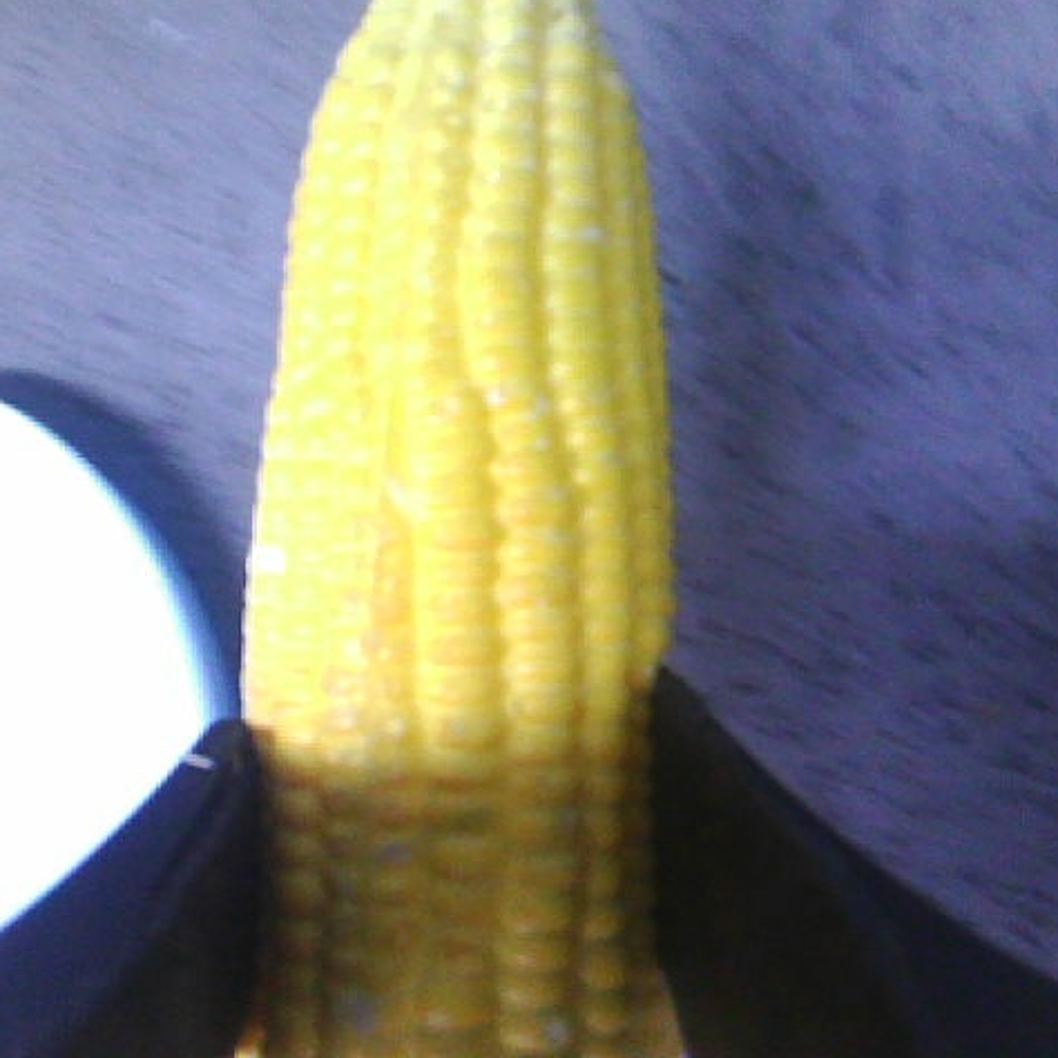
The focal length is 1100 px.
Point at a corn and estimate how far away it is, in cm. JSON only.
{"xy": [458, 623], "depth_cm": 9.6}
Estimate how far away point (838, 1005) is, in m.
0.071
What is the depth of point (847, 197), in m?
0.187
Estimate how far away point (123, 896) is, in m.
0.074
